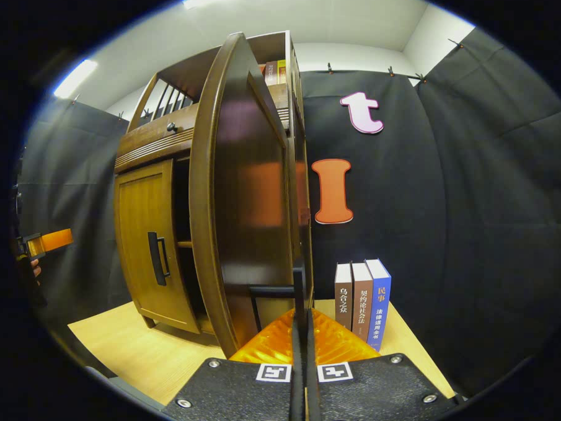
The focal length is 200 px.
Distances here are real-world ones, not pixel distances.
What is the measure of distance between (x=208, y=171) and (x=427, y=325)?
130.5cm

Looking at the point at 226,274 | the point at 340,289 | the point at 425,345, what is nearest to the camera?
the point at 226,274

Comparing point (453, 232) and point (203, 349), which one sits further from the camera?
point (453, 232)

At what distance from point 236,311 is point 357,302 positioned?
1.214 feet

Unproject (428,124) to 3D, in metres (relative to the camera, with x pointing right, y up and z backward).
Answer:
(0.770, 0.543, -0.748)

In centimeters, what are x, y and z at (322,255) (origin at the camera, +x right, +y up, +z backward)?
(19.0, -23.4, -88.1)

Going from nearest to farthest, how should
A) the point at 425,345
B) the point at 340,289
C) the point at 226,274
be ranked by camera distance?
the point at 226,274, the point at 340,289, the point at 425,345

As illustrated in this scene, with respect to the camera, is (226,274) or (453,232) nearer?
(226,274)

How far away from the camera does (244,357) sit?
71 millimetres

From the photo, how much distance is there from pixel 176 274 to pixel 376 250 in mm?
813

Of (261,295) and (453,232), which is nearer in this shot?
(261,295)

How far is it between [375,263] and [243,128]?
0.513 m

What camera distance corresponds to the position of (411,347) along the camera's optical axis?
343mm

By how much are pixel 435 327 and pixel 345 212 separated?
96.4cm

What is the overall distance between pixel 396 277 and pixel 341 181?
59.1cm

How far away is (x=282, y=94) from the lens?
37.5cm

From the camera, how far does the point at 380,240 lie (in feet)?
2.692

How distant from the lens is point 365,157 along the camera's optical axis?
33.14 inches

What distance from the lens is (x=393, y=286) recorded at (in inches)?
31.28

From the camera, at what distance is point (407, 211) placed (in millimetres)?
791

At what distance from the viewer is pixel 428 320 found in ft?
2.341

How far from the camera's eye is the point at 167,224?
1.429 feet

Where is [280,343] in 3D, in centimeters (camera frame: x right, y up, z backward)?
(-0.2, -8.2, -8.6)
